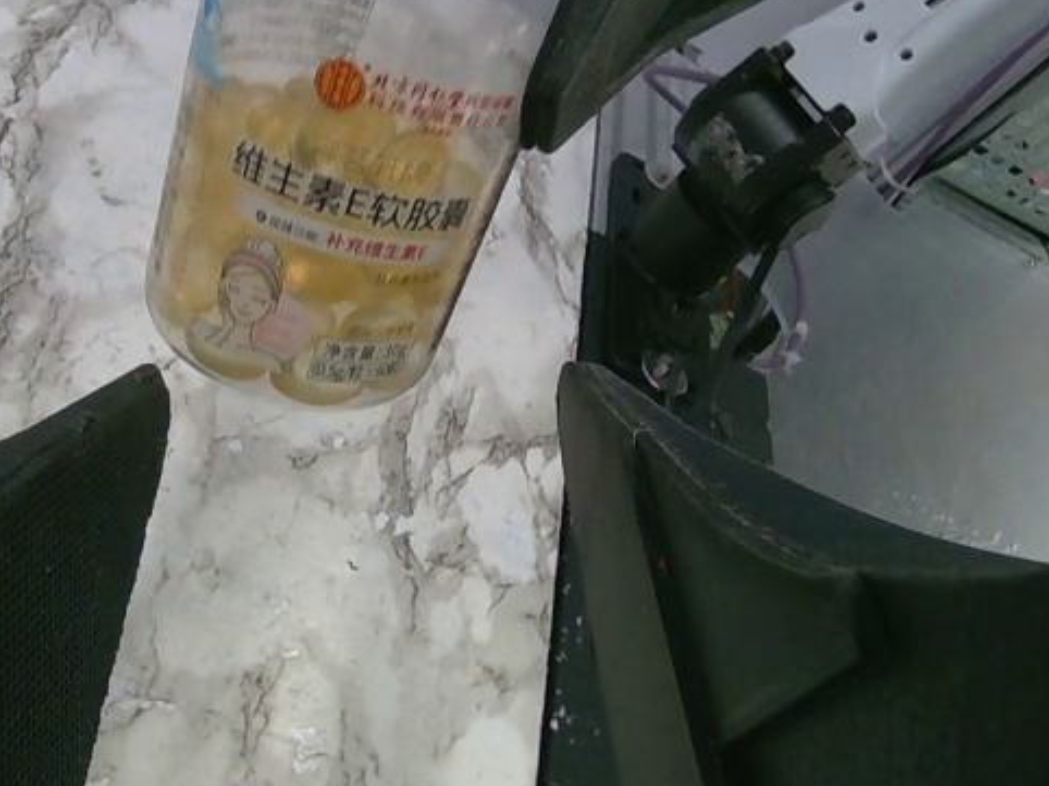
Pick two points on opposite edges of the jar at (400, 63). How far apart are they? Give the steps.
Real span ≈ 4.3 cm
Edges: (200, 14), (523, 93)
Span in the image = sqrt((523 - 200)^2 + (93 - 14)^2) = 333 px
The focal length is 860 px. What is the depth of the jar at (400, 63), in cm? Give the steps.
Distance from the camera = focal length * real span / span in the image = 860 * 4.3 / 333 = 11.1 cm
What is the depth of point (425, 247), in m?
0.12
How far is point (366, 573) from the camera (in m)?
0.34
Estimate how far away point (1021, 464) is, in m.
0.59
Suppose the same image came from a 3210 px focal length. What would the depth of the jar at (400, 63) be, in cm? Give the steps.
Distance from the camera = focal length * real span / span in the image = 3210 * 4.3 / 333 = 41.5 cm
